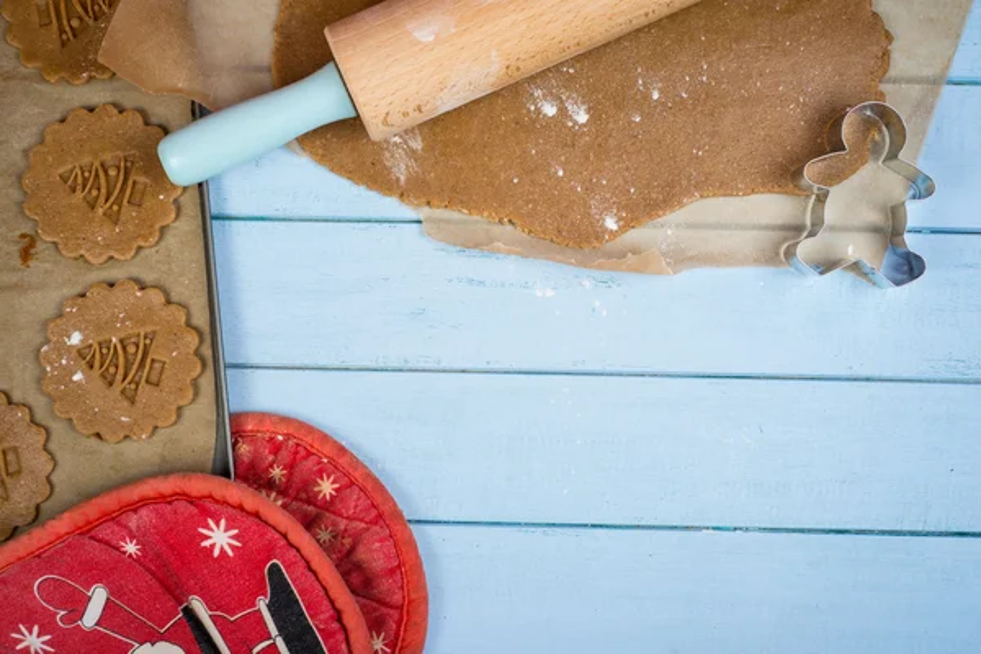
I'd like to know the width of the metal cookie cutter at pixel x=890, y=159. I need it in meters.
0.06 metres
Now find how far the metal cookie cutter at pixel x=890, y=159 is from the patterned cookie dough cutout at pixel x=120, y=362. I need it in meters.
0.37 metres
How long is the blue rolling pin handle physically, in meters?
0.08 metres
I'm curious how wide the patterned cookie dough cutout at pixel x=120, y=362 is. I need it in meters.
0.07 metres
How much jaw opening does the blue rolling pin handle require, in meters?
0.02 metres
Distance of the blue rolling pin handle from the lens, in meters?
0.58 metres
